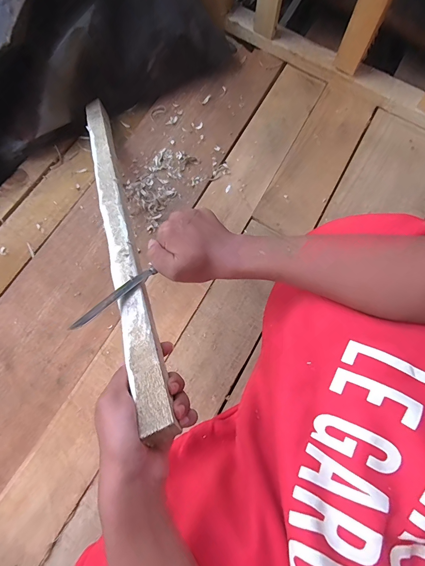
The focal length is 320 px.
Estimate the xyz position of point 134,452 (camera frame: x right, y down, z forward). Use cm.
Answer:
(-6.5, 14.1, 26.6)

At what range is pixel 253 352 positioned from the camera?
55.9 cm

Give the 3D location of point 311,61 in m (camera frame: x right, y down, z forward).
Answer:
(0.221, -0.495, 0.715)

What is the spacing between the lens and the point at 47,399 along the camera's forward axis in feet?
1.753

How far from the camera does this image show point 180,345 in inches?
21.89

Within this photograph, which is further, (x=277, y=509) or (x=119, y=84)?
(x=119, y=84)

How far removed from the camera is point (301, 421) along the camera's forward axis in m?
0.358

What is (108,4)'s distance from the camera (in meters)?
0.580

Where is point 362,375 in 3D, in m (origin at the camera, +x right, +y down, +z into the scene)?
(0.166, 0.103, 0.354)

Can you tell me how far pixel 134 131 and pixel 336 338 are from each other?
0.586m

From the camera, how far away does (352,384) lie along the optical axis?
1.168 feet

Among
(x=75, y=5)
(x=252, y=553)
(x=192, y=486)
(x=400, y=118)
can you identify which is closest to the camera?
(x=252, y=553)

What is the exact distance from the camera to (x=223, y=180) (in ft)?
2.163

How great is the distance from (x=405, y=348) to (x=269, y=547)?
24.7 cm

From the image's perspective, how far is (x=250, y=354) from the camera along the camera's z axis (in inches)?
21.95

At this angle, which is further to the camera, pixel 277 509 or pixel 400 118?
pixel 400 118

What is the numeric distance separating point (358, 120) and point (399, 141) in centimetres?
10.3

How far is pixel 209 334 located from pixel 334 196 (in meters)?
0.378

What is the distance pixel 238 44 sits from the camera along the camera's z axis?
0.775m

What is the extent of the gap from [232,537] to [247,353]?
27.3cm

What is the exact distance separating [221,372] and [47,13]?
0.701 meters

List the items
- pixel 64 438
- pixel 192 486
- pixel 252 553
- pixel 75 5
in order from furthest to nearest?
1. pixel 75 5
2. pixel 64 438
3. pixel 192 486
4. pixel 252 553

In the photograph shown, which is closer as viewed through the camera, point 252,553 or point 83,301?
point 252,553
